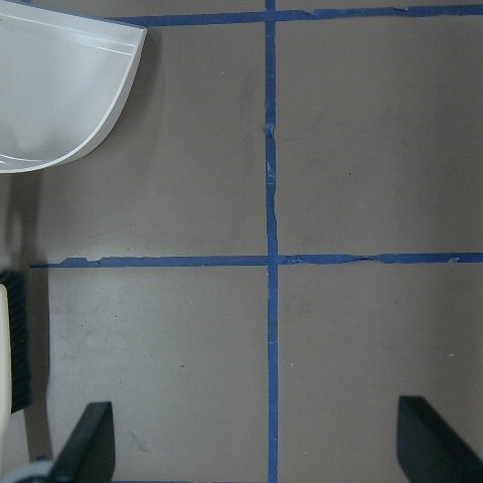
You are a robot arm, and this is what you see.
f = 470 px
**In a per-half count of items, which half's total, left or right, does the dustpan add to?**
left

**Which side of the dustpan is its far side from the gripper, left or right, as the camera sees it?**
left

